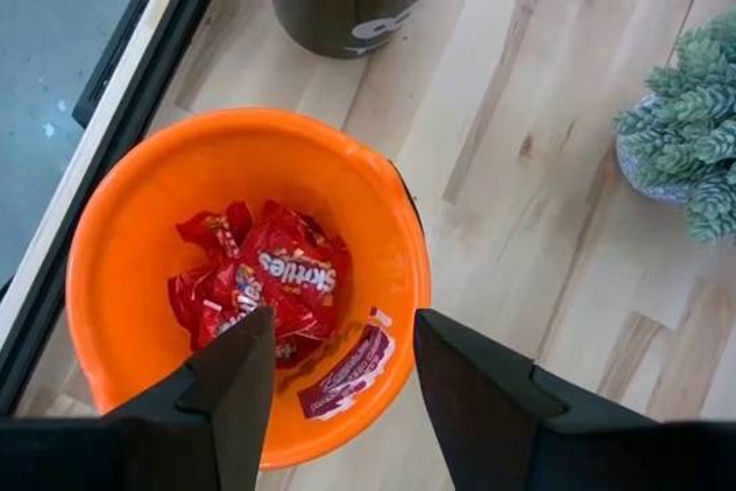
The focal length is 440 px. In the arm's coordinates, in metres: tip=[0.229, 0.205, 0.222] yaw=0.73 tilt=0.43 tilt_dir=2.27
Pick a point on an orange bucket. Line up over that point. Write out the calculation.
Orange bucket: at (252, 156)
Going straight down, the gripper lands at: (320, 303)
Gap right in the image ≈ -0.037 m
Gap up in the image ≈ 0.079 m
Image right, in the arm's axes = (cos(yaw), sin(yaw)) = (cos(0.73), sin(0.73)) = (0.745, 0.667)
Image up, in the arm's axes = (-sin(yaw), cos(yaw)) = (-0.667, 0.745)
Move = gap right · image right + gap up · image up = -0.037 · (0.745, 0.667) + 0.079 · (-0.667, 0.745) = (-0.080, 0.034) m
Goal = tip + move = (0.229, 0.205) + (-0.080, 0.034) = (0.149, 0.239) m
Distance to move = √((-0.080)² + 0.034²) = 0.087 m
Lined up before moving (within 0.02 m)? 0.087 ≥ 0.02, so no
